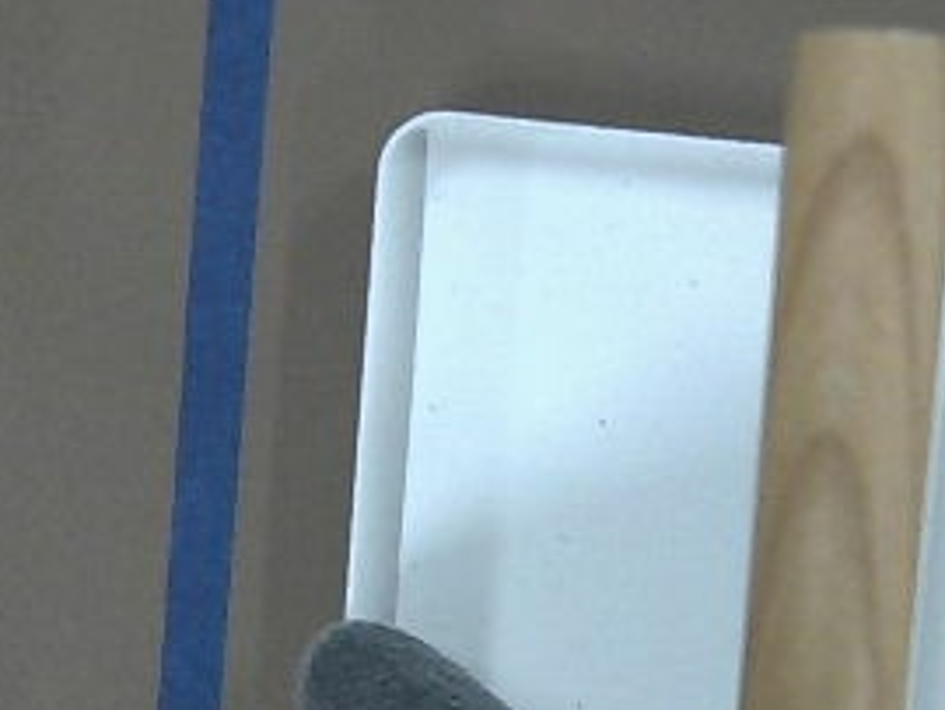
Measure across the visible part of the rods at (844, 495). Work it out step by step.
Physical size ≈ 1.6 cm
Edges: (760, 488), (924, 503)
Size in the image = √((924 − 760)² + (503 − 488)²) = 165 px
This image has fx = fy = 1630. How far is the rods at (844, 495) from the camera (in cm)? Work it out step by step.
Depth = focal length × physical size ÷ size in the image = 1630 × 1.6 ÷ 165 = 15.8 cm
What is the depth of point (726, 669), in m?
0.275
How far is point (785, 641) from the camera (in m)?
0.164
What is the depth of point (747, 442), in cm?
27.1
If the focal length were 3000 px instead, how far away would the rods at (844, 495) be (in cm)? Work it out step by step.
Depth = focal length × physical size ÷ size in the image = 3000 × 1.6 ÷ 165 = 29.1 cm
